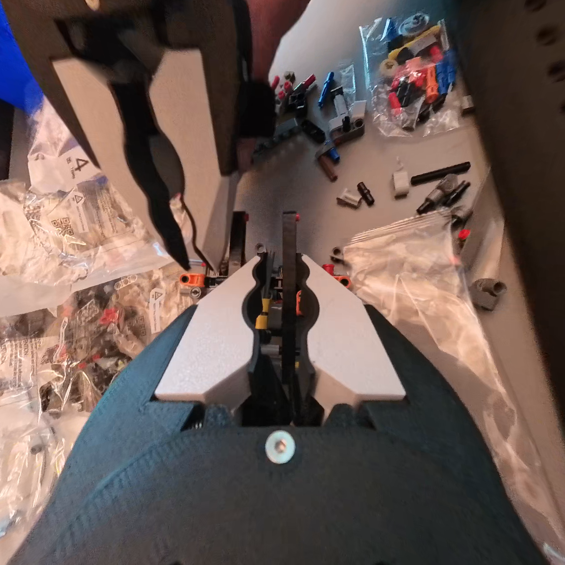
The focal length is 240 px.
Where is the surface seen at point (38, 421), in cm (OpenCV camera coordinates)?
(-22.8, 13.0, 22.1)

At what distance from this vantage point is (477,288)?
126 millimetres

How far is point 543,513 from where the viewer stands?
114mm

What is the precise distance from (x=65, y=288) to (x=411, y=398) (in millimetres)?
290

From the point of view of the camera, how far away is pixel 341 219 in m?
0.165

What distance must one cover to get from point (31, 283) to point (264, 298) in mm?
242

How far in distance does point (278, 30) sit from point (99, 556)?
168 millimetres

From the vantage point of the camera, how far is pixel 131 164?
0.367ft

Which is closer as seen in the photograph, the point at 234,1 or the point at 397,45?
the point at 234,1

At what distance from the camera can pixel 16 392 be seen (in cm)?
21.7

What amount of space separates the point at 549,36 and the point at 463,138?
52mm

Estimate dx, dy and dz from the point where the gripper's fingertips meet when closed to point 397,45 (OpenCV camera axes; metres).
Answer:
(0.079, -0.147, 0.011)

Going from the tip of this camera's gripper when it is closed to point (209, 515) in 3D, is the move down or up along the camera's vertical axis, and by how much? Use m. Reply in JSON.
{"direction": "down", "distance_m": 0.055}

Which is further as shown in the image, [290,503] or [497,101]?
[497,101]

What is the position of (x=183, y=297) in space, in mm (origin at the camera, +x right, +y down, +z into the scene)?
(-82, 12, 197)

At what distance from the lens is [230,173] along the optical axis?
0.347 feet

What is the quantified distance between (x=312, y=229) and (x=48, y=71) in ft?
0.479

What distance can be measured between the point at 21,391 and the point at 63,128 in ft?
0.851

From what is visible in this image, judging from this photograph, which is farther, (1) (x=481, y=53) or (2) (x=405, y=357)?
(1) (x=481, y=53)

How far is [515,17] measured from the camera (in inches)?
5.00

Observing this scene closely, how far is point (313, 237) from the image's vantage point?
17.0 cm

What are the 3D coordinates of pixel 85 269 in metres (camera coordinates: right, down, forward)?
(-0.183, -0.012, 0.220)

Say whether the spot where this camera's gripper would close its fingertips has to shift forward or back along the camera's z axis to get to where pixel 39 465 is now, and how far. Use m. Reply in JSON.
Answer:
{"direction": "forward", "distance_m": 0.061}

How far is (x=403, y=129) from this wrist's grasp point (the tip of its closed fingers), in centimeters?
11.7

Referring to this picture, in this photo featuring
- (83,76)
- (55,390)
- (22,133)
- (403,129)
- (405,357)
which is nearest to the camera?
(405,357)

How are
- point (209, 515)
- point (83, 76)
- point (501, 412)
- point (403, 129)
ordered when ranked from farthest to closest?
1. point (403, 129)
2. point (501, 412)
3. point (83, 76)
4. point (209, 515)

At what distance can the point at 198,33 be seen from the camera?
77 millimetres
